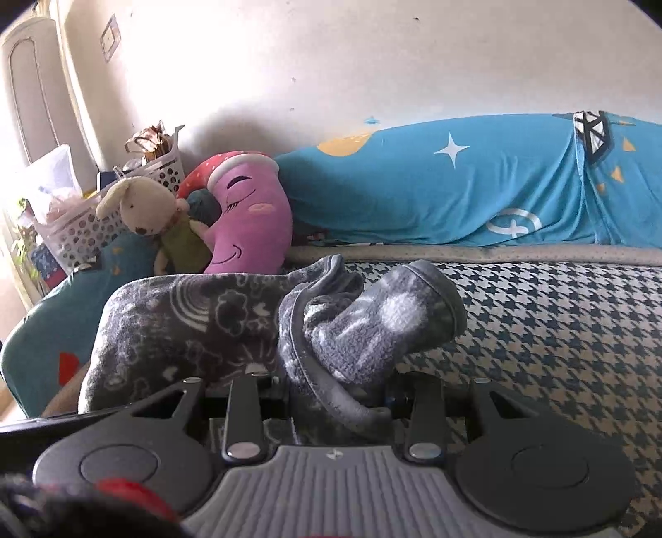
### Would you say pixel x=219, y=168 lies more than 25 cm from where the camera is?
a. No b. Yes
b.

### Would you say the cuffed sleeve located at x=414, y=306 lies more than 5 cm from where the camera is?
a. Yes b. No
a.

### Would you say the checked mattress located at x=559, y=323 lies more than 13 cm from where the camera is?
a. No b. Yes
b.

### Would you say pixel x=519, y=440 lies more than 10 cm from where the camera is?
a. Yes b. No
b.

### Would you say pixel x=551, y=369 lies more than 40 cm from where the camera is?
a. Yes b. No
b.

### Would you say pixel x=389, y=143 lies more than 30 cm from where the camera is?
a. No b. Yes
b.

